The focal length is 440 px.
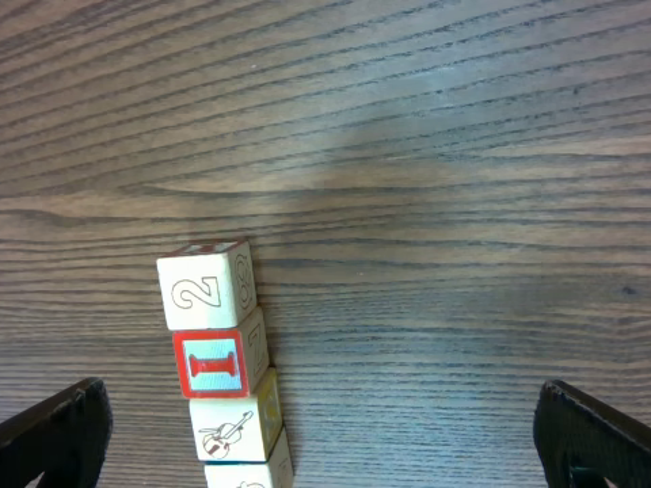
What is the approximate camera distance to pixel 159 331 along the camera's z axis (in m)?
0.213

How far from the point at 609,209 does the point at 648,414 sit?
0.090 meters

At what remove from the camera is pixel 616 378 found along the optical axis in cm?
18.5

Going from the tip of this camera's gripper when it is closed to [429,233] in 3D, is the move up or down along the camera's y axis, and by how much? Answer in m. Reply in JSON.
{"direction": "up", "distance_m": 0.039}

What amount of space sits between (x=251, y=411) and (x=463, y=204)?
121 millimetres

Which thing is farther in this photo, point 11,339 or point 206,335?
point 11,339

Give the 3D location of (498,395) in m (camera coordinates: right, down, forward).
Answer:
(0.076, 0.066, 0.193)

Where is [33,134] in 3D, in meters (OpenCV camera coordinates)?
(-0.138, -0.051, 0.204)

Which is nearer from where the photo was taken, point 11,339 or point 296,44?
point 296,44

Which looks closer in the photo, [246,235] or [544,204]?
[544,204]

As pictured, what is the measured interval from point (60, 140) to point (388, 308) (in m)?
0.170

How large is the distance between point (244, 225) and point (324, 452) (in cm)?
11.5

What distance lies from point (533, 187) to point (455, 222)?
3.3 cm

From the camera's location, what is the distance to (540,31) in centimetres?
16.5

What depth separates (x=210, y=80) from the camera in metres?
0.187

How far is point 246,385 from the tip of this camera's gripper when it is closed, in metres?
0.090

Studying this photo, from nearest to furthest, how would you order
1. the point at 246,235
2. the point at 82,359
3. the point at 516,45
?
the point at 516,45 < the point at 246,235 < the point at 82,359

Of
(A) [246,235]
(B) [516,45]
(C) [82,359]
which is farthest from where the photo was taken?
(C) [82,359]

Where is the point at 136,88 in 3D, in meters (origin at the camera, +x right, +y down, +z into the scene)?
(-0.084, -0.069, 0.193)

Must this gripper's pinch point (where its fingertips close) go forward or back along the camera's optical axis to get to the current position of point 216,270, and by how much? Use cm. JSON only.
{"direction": "forward", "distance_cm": 7.6}

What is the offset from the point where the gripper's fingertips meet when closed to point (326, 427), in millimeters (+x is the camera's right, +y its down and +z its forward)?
(2, 53, 114)

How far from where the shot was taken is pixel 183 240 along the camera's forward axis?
0.202 meters

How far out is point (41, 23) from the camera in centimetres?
19.4

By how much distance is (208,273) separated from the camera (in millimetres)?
171

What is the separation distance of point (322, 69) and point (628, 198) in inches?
5.17

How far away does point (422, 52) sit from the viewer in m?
0.173

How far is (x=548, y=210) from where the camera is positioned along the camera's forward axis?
0.177 m
